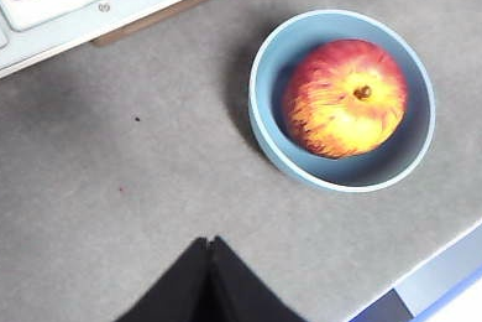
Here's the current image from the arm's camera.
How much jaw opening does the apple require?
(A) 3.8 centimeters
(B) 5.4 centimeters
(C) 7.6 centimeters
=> C
